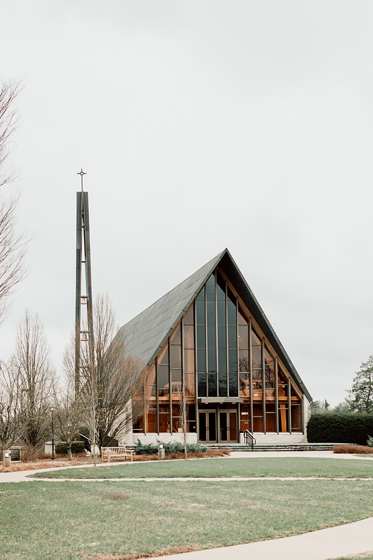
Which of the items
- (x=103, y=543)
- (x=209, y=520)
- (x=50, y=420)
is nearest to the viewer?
(x=103, y=543)

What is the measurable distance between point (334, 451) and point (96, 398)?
13094 millimetres

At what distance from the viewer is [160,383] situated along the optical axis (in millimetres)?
39075

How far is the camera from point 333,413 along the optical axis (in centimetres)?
3986

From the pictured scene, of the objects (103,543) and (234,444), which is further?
(234,444)

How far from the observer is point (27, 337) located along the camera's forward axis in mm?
31532

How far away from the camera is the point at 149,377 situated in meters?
38.7

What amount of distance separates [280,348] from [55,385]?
1580 centimetres

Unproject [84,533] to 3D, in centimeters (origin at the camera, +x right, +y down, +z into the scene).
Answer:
(-161, 398, 917)

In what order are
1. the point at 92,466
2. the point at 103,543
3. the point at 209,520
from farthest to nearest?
the point at 92,466 > the point at 209,520 > the point at 103,543

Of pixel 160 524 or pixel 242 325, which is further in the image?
pixel 242 325

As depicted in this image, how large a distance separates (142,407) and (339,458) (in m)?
13.6

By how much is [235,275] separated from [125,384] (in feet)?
41.3

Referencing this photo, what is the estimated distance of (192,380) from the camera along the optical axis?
39752 millimetres

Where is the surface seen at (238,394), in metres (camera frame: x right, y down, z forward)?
(3.59, 7.87, 40.20)

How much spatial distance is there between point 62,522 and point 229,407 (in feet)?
101

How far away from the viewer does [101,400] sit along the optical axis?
31.0 m

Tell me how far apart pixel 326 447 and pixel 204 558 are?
31357 millimetres

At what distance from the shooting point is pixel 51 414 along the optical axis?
97.3 feet

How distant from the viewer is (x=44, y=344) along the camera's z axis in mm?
31883

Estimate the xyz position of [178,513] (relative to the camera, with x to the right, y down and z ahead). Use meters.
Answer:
(-0.15, 4.39, 10.97)

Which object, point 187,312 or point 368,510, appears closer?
point 368,510

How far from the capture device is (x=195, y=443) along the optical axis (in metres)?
33.4
